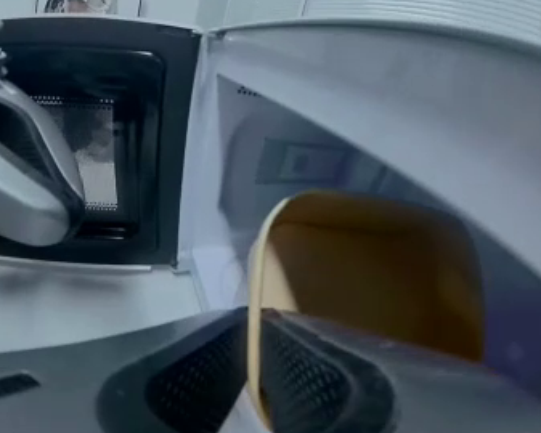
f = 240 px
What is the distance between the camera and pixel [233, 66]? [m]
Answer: 0.123m.
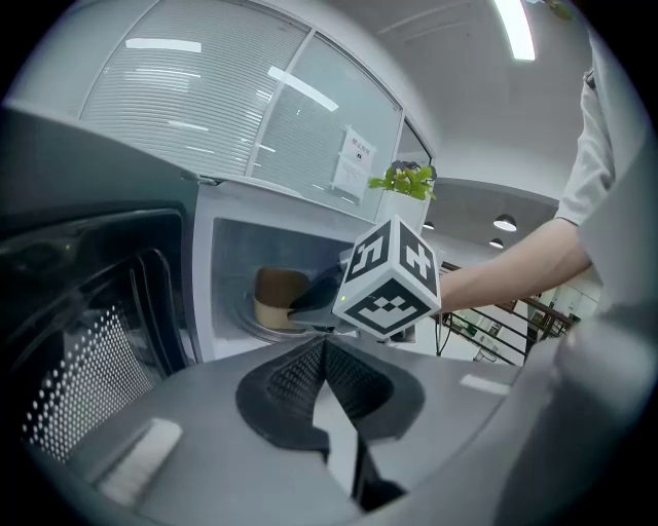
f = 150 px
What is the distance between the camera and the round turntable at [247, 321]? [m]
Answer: 0.237m.
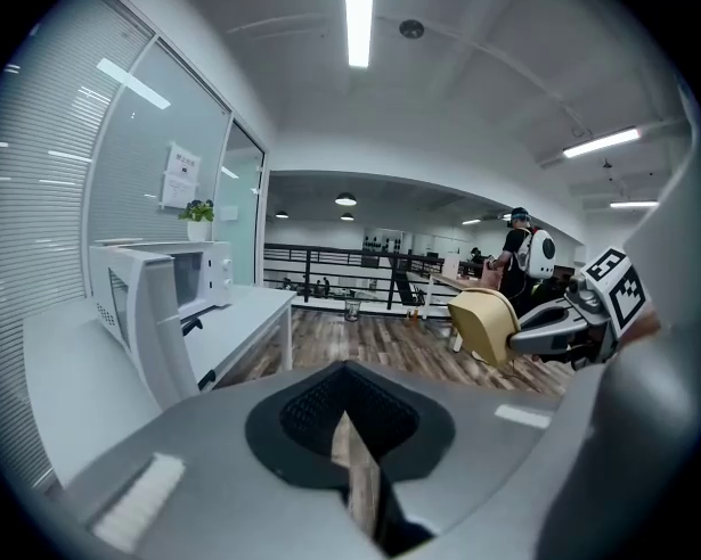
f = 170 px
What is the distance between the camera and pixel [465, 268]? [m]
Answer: 2.901m.
